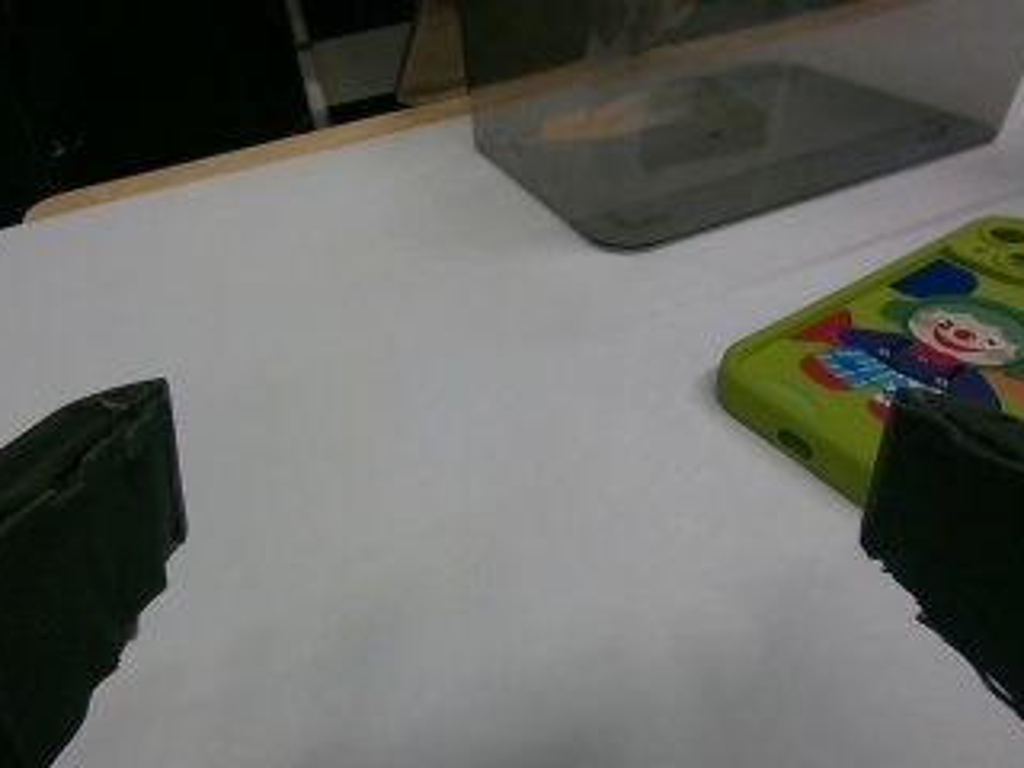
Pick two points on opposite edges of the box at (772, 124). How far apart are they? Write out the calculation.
Real span ~ 25.5 cm
Endpoints: (475, 124), (1003, 124)
Span in pixels = 1003 - 475 = 528 px
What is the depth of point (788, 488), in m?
0.191
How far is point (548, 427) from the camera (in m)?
0.221
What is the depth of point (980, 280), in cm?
23.6
